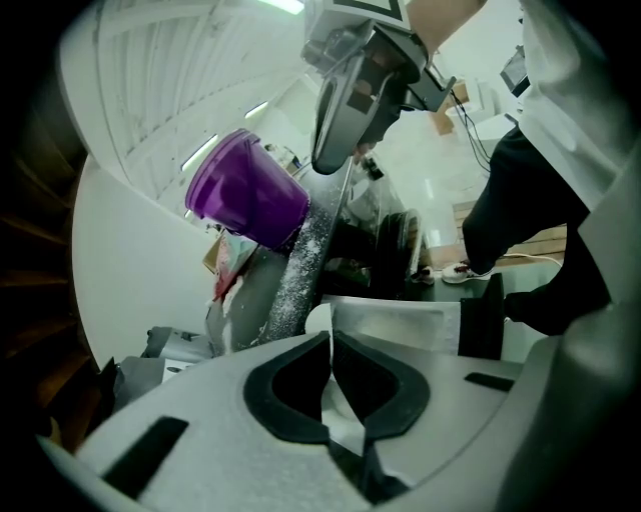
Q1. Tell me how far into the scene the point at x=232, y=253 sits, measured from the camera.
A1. The camera is 34.2 centimeters from the point at x=232, y=253.

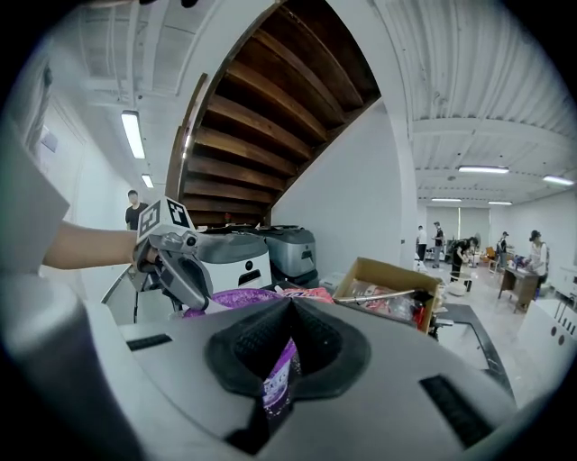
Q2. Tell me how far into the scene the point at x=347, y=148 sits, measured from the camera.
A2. The camera is 125.6 centimeters from the point at x=347, y=148.

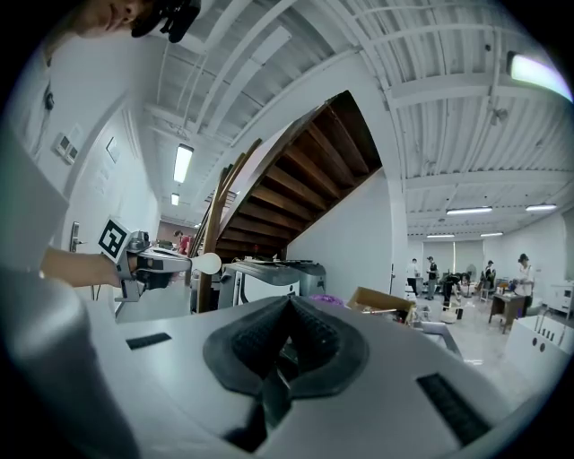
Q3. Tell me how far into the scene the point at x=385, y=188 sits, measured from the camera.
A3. The camera is 160.6 centimeters from the point at x=385, y=188.

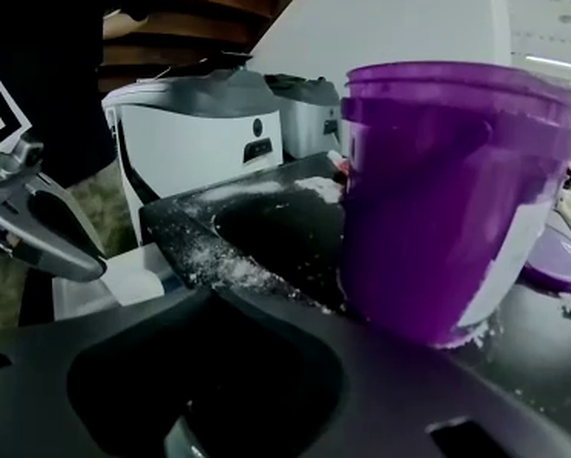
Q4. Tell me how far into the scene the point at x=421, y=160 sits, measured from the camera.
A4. The camera is 11.2 centimeters from the point at x=421, y=160.

